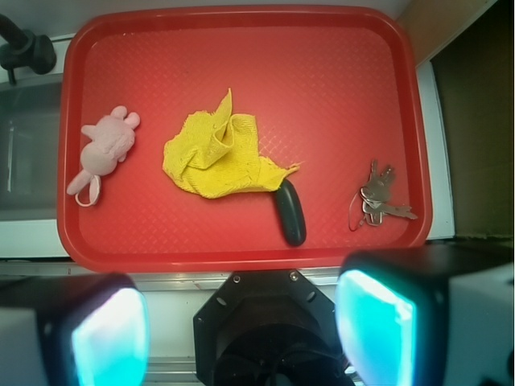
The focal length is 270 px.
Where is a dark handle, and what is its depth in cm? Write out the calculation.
Pixel: (290, 212)
Edges: (282, 181), (298, 246)
Span in pixels = √((298 − 282)² + (246 − 181)²) = 67 px
Physical span ≈ 7.2 cm
Depth = focal length × physical span / span in pixels = 270 × 7.2 / 67 = 29.0 cm
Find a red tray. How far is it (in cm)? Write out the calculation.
Pixel: (242, 48)
Edges: (59, 143), (423, 134)
Span in pixels = √((423 − 59)² + (143 − 134)²) = 364 px
Physical span ≈ 41.0 cm
Depth = focal length × physical span / span in pixels = 270 × 41.0 / 364 = 30.4 cm
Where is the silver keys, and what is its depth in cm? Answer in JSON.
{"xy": [377, 195], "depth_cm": 28.9}
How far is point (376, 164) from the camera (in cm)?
29.5
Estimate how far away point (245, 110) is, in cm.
30.4
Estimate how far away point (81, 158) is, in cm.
28.0
